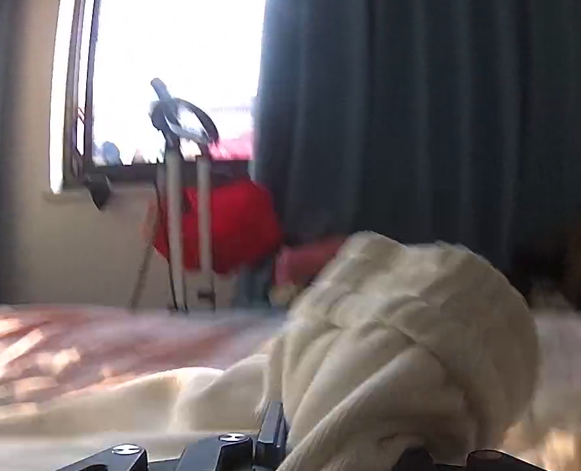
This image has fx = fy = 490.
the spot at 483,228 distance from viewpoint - 162 cm
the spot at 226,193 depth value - 135 cm
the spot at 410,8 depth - 157 cm
